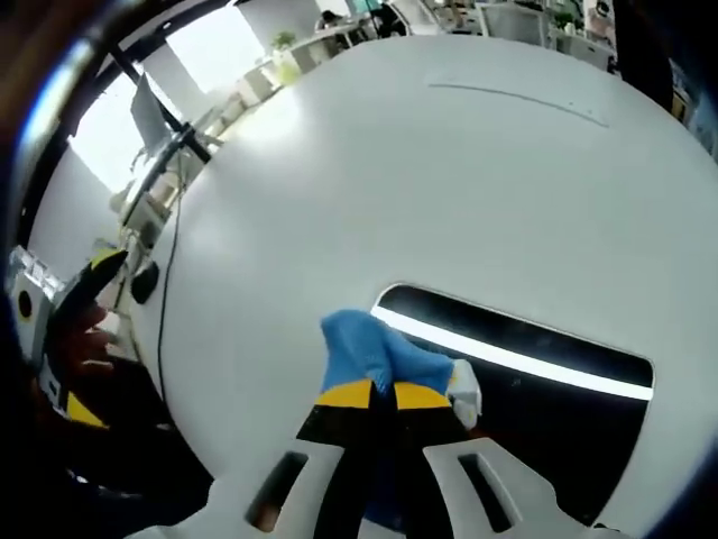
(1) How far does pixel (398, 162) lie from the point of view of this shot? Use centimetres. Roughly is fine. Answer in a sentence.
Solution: The distance between the lens and pixel (398, 162) is 21 cm.
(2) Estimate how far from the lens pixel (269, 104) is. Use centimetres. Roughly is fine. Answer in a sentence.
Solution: Measured from the camera, pixel (269, 104) is 47 cm away.
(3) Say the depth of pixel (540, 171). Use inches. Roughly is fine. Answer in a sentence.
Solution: Along the camera's viewing axis, pixel (540, 171) is 7 in out.
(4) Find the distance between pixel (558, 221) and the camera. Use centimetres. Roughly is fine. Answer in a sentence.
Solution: The estimated depth of pixel (558, 221) from the camera is 14 cm.
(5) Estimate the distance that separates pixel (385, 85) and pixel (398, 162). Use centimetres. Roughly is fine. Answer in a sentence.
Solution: A straight line from pixel (385, 85) to pixel (398, 162) would be 24 cm long.
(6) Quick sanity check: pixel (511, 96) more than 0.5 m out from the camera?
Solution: No.
